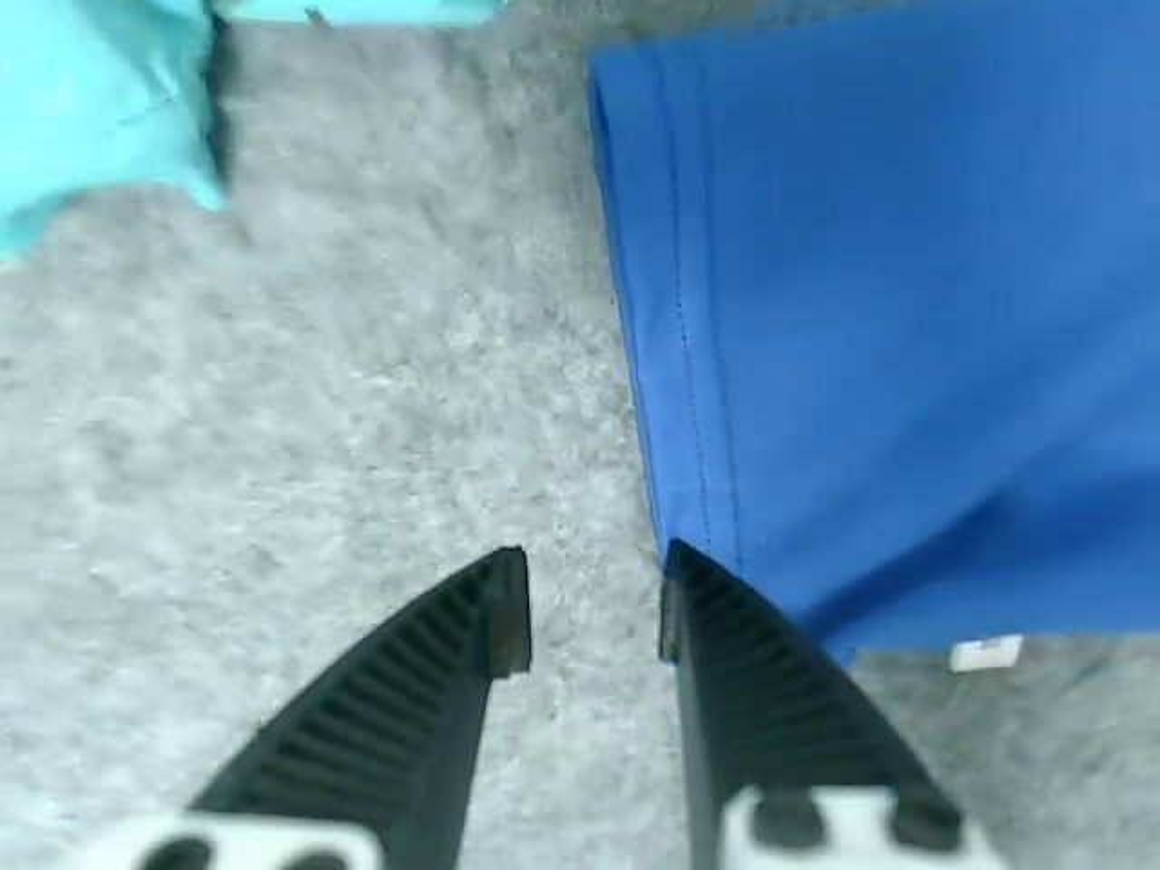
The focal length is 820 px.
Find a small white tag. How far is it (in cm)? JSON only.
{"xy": [986, 653], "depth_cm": 20.9}
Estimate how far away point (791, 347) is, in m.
0.171
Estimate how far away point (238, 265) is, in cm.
17.3
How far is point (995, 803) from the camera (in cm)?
22.6
